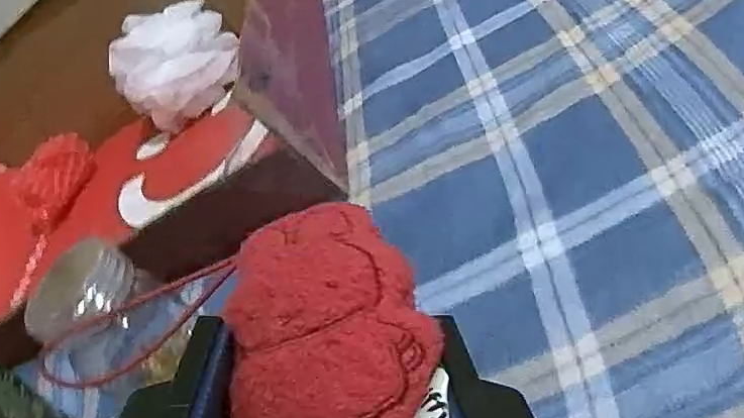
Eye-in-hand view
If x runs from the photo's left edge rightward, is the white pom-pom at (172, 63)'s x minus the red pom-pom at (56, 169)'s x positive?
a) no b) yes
b
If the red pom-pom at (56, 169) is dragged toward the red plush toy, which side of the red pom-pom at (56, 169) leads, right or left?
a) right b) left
a
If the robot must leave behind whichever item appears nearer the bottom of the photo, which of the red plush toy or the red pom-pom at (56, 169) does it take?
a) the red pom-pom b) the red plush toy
a
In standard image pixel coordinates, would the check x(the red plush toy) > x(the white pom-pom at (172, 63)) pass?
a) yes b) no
a
